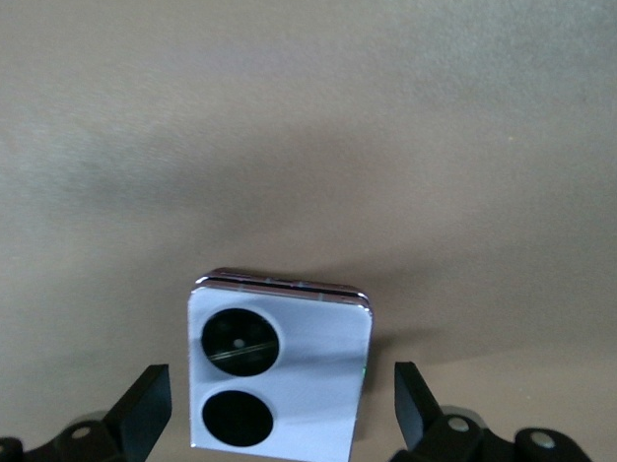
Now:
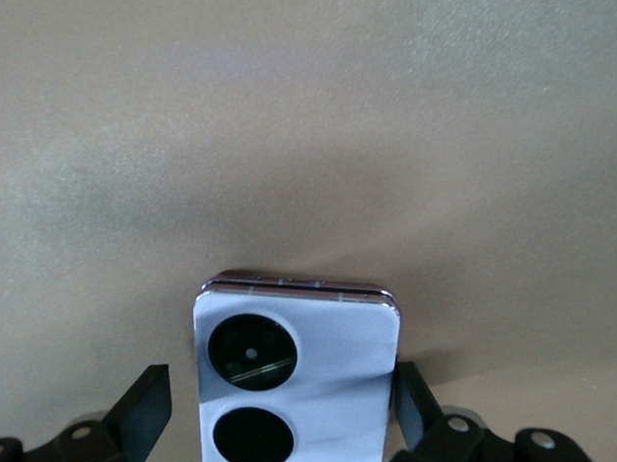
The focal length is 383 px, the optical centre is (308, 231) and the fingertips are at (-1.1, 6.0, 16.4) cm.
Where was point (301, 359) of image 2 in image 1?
[283, 350]
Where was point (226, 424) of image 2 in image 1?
[214, 404]
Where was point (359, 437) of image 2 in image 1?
[332, 421]
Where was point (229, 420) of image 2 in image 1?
[216, 401]
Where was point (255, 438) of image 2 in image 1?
[239, 417]
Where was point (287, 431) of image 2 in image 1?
[268, 413]
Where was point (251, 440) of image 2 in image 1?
[235, 418]
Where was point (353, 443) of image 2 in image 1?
[327, 425]
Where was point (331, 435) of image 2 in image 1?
[308, 418]
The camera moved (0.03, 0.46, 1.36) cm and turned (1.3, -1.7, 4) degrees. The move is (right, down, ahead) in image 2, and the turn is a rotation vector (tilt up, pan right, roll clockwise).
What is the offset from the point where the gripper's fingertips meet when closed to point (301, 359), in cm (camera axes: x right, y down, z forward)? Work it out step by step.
Same point in image 1: (283, 350)
Lens distortion: small
Without the rotation = (283, 350) rotated by (-1.3, 1.7, -4) degrees = (303, 361)
Shift in x = 303 - 301 = 2 px, too small to triangulate
Depth ≈ 13.7 cm
Right of the camera = (x - centre x) * depth / focal length = (301 - 308) * 13.7 / 383 = -0.3 cm
Down from the camera = (y - centre y) * depth / focal length = (359 - 231) * 13.7 / 383 = 4.6 cm
From the fingertips = (right, down, depth) - fingertips = (-0.3, 4.6, 13.7) - (-1.1, 6.0, 16.4) = (0.8, -1.4, -2.7) cm
Between the fingers? maybe
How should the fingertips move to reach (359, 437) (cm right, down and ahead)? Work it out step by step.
Same point in image 1: (332, 421)
Lens distortion: small
Without the rotation = (332, 421) rotated by (-1.3, 1.7, -4) degrees = (357, 430)
Shift in y = 430 - 437 = -7 px, too small to triangulate
Depth ≈ 14.5 cm
Right of the camera = (x - centre x) * depth / focal length = (359 - 308) * 14.5 / 383 = 1.9 cm
Down from the camera = (y - centre y) * depth / focal length = (437 - 231) * 14.5 / 383 = 7.8 cm
From the fingertips = (right, down, depth) - fingertips = (1.9, 7.8, 14.5) - (-1.1, 6.0, 16.4) = (3.0, 1.8, -1.9) cm
Between the fingers? maybe
